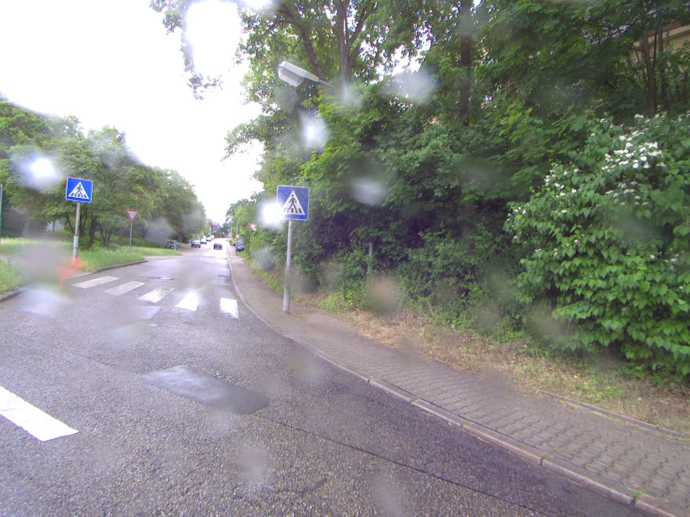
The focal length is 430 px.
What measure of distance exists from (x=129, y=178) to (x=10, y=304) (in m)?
12.7

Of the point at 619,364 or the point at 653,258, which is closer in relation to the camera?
the point at 653,258

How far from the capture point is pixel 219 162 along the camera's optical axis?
100ft

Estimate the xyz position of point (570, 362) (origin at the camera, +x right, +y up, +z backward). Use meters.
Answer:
(3.50, -1.56, -6.63)

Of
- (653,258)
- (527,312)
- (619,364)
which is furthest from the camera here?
(527,312)

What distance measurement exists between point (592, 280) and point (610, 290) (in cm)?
24

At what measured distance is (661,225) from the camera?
5.36m

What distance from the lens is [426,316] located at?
928cm

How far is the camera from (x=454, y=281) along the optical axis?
8.59 metres

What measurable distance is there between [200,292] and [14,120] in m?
34.7

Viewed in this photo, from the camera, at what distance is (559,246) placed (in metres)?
6.45

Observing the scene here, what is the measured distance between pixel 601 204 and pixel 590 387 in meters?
2.34

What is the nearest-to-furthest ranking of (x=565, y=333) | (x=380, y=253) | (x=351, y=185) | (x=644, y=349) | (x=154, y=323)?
(x=644, y=349), (x=565, y=333), (x=154, y=323), (x=351, y=185), (x=380, y=253)

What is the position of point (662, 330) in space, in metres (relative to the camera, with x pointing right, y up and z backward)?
(3.95, -0.86, -5.36)

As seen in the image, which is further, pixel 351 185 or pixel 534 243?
pixel 351 185

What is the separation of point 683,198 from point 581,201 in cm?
110

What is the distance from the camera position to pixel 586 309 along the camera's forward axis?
5954 millimetres

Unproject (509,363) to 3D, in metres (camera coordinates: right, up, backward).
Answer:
(2.62, -1.62, -6.78)

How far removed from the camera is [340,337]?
27.7 feet

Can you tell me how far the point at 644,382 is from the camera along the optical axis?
5.70m

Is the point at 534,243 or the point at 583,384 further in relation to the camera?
the point at 534,243

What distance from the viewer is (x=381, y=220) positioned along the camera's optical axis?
11239 mm

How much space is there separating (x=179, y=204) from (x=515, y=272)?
212 ft
